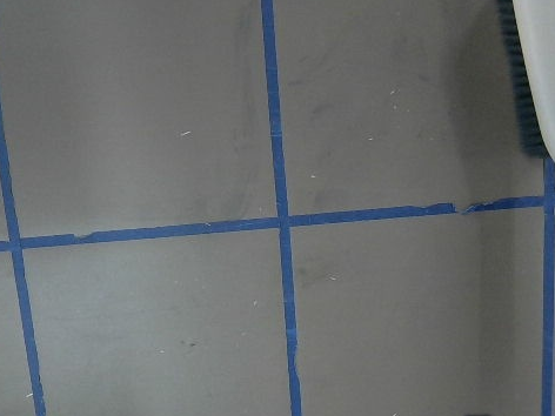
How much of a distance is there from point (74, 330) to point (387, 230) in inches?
11.80

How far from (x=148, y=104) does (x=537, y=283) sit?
15.03 inches

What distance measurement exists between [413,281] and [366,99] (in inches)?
6.60

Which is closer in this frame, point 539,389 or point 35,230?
point 35,230

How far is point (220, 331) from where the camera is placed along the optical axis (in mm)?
497

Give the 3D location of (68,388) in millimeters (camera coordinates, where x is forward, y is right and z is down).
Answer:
(498, -197, 170)

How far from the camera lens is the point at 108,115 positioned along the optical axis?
0.469 meters

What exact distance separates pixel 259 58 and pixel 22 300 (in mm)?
303

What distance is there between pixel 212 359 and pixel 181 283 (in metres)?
0.077

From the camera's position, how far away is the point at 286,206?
19.08 inches

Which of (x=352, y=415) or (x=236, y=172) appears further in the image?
(x=352, y=415)

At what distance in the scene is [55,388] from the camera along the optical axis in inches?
19.58

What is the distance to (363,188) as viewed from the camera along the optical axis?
1.593 feet

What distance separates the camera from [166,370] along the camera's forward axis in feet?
1.638

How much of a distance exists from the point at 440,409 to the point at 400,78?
307mm

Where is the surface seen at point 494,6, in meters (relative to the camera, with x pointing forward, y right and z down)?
(0.470, 0.179, -0.167)

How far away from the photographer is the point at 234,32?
464mm

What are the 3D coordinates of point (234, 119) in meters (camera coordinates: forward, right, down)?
(0.473, -0.037, -0.076)

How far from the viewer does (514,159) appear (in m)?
0.487

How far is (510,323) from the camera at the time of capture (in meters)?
0.506

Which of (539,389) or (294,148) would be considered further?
(539,389)
